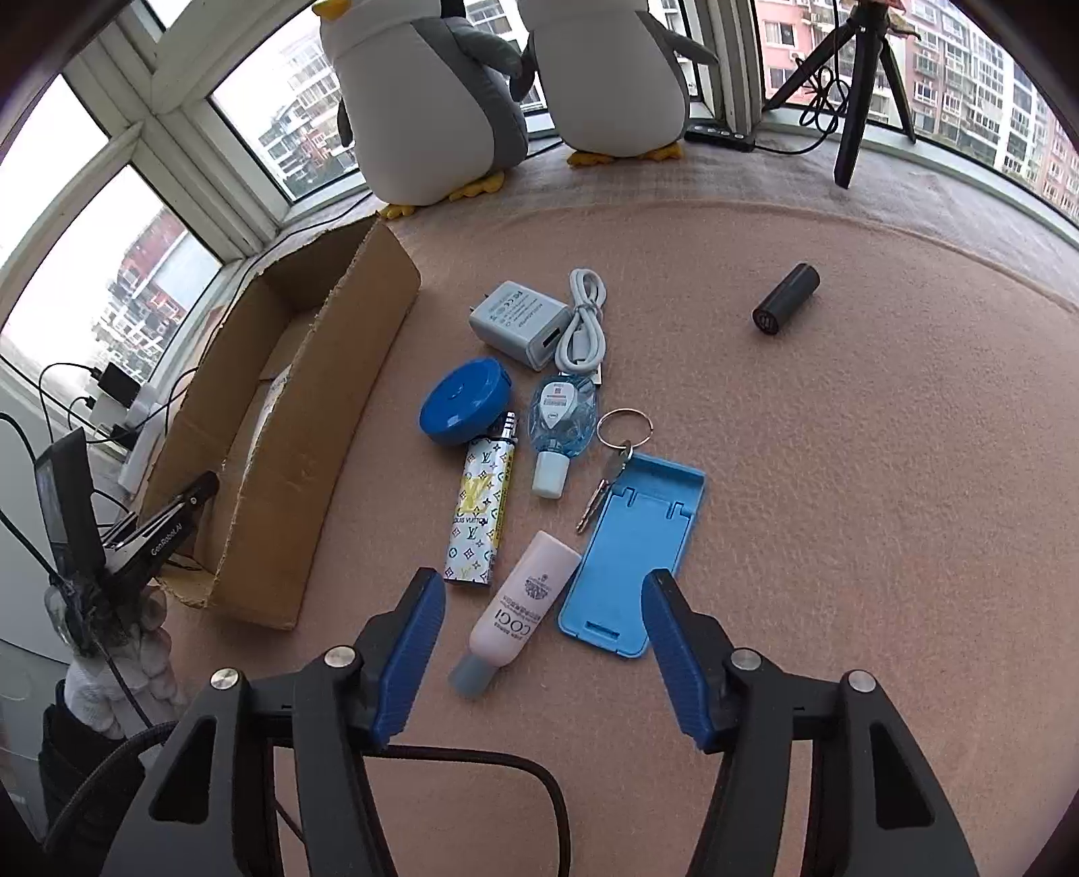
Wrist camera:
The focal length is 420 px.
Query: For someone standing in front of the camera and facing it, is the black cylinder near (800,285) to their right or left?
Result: left
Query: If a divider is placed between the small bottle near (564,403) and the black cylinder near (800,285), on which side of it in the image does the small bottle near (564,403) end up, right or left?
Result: left
